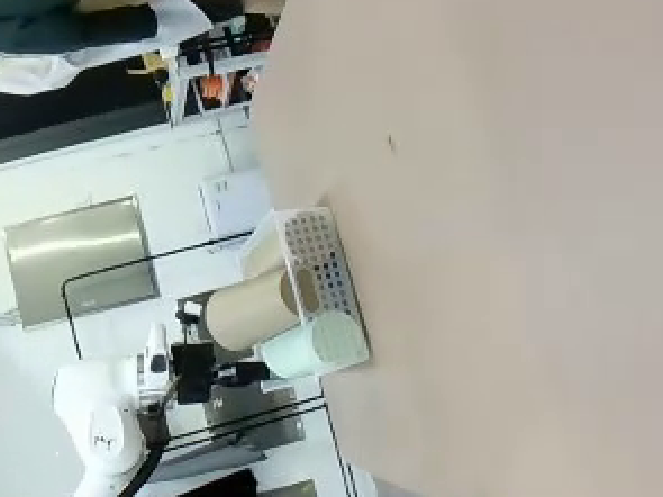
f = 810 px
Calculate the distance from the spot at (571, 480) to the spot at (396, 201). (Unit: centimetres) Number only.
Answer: 32.2
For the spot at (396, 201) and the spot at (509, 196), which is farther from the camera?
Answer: spot at (396, 201)
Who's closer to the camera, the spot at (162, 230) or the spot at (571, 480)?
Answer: spot at (571, 480)
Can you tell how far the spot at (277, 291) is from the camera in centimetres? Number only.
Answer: 98.4
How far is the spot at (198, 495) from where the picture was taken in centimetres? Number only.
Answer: 406.3
